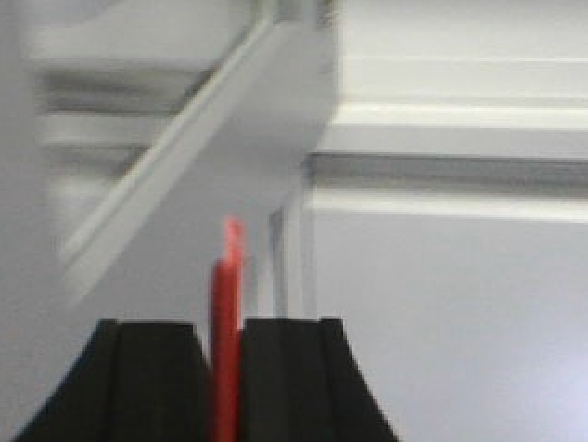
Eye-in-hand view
Operator: So how far away from us is the thin red spoon at (227, 285) in this picture?
1) 5.3 cm
2) 10.2 cm
Robot: 2)
Operator: So how far away from us is the spot at pixel (227, 127) in this picture?
1) 43.7 cm
2) 20.0 cm
Robot: 1)
Operator: So how far away from us is the spot at pixel (360, 381) in this picture?
1) 19.9 cm
2) 5.1 cm
3) 10.1 cm
Robot: 3)
Operator: So how far away from us is the spot at pixel (143, 253) in this picture?
1) 35.3 cm
2) 20.6 cm
Robot: 1)
Operator: So how far away from us is the spot at pixel (466, 441) in this picture?
1) 41.8 cm
2) 12.7 cm
3) 75.8 cm
4) 23.0 cm
Robot: 3)
